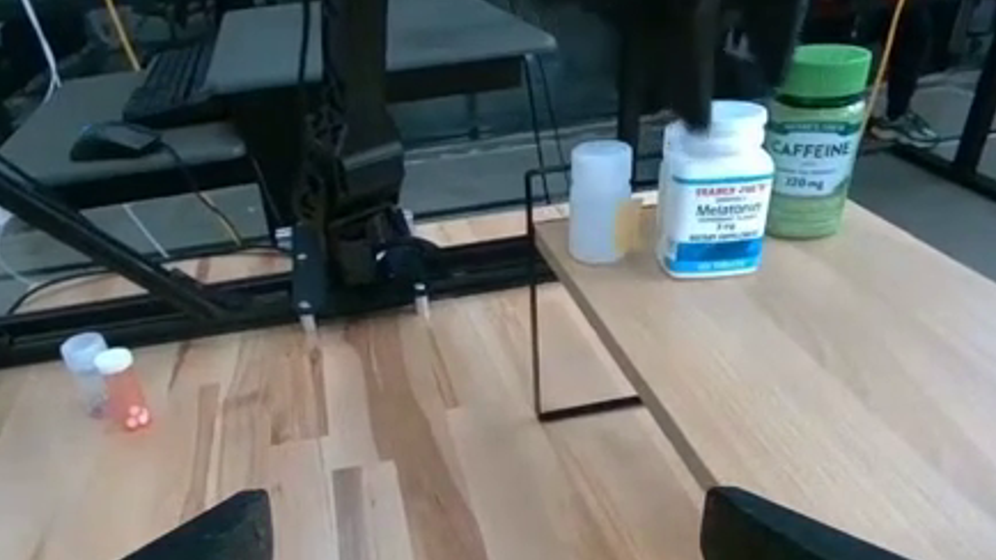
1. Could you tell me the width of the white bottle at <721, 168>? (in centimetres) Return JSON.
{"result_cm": 4.9}
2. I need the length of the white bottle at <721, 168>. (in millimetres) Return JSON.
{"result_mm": 86}
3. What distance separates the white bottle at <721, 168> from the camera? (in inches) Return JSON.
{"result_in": 14.5}
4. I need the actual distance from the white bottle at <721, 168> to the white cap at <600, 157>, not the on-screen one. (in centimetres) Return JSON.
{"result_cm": 6.2}
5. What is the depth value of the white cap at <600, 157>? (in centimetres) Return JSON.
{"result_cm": 39.2}
